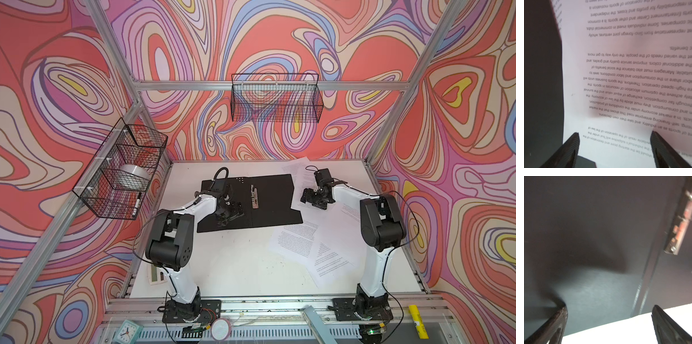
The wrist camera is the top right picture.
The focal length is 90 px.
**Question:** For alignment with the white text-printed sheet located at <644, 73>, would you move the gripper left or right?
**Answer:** Looks like right.

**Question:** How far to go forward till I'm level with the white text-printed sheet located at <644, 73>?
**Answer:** 25 millimetres in the pointing direction.

